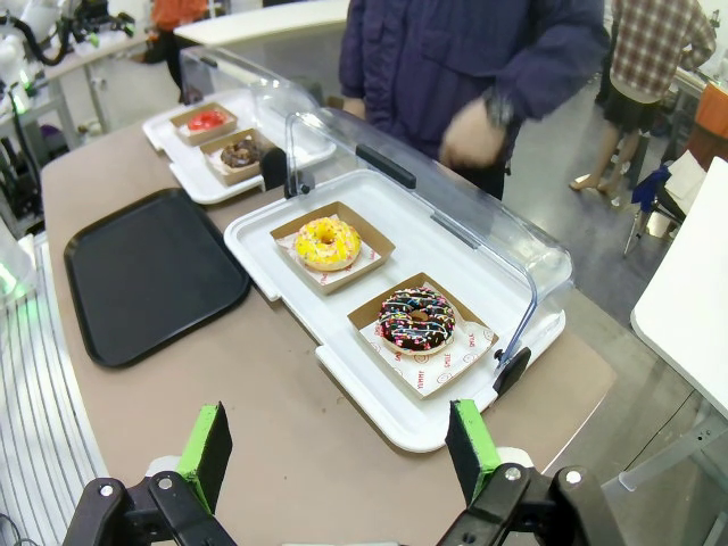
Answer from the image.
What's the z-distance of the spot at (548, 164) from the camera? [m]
2.50 m

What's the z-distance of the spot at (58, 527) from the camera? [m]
0.41 m

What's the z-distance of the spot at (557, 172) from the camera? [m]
2.45 m

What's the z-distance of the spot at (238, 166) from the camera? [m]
0.74 m

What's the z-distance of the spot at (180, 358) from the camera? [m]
0.48 m

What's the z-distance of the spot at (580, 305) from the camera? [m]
1.67 m

